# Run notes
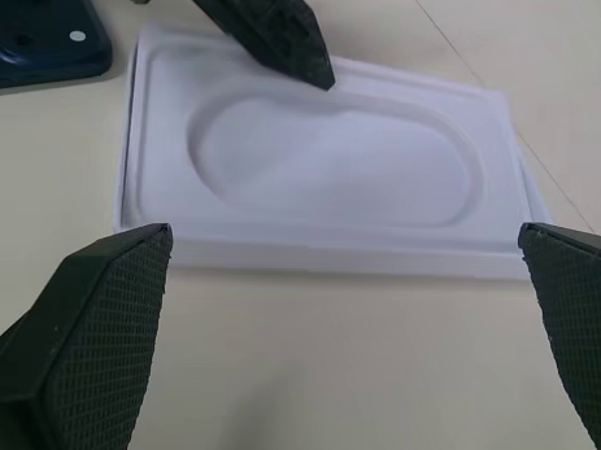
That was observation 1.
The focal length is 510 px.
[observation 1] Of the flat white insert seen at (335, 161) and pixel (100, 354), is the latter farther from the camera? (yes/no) No.
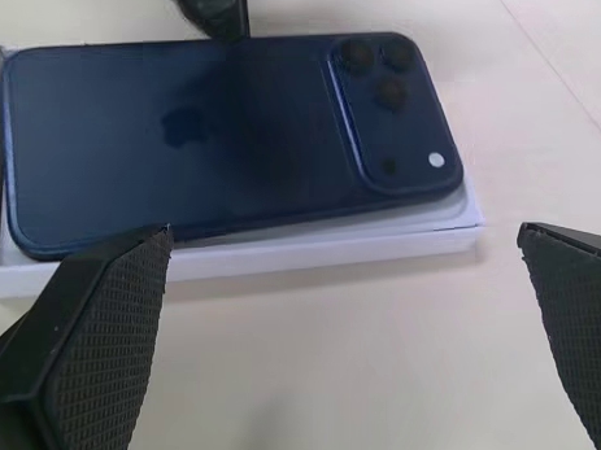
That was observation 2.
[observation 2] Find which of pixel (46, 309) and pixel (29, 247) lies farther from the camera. pixel (29, 247)
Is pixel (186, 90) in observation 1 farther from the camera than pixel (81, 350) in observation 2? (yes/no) Yes.
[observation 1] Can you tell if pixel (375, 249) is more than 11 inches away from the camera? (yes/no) No.
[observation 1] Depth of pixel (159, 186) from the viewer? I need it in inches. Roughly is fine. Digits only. 7
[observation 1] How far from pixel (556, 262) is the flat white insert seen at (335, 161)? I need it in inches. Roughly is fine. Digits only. 5
